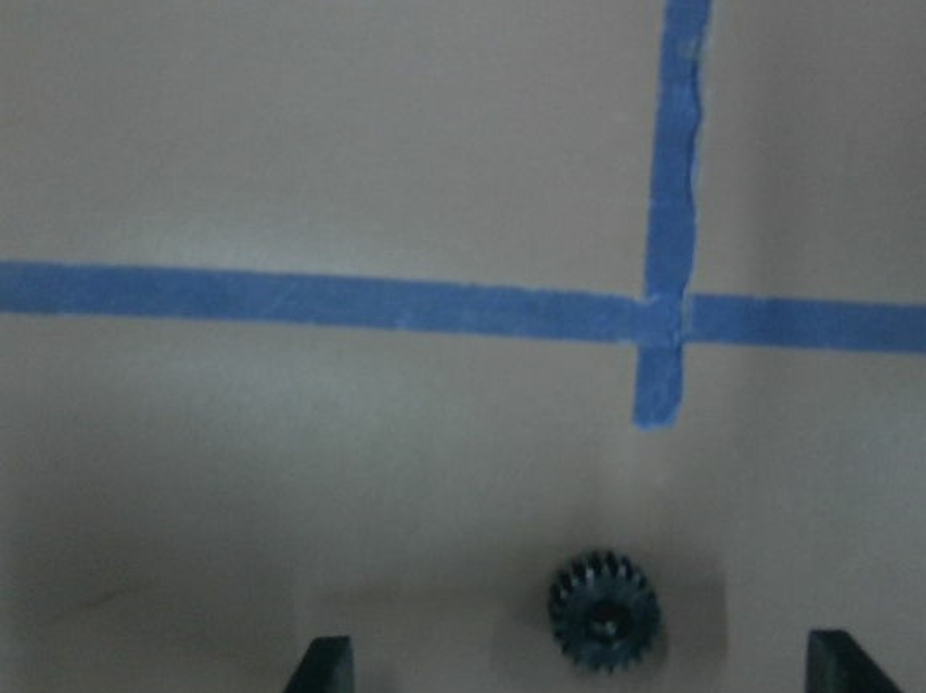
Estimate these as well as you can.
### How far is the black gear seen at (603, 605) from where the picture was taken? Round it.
About 15 cm.

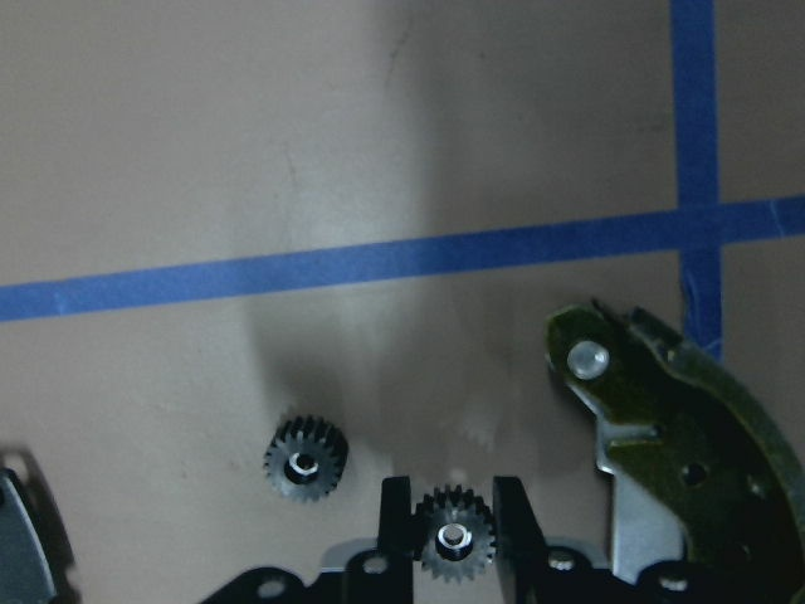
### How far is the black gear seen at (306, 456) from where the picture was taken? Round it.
About 16 cm.

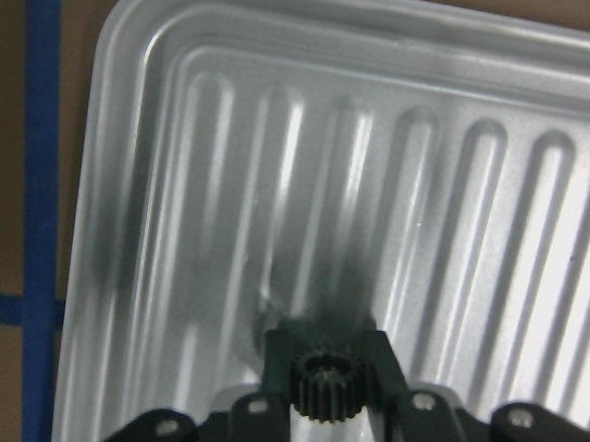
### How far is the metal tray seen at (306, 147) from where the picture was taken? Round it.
About 15 cm.

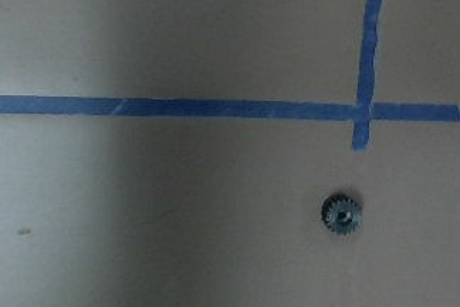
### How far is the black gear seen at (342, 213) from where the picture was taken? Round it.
About 38 cm.

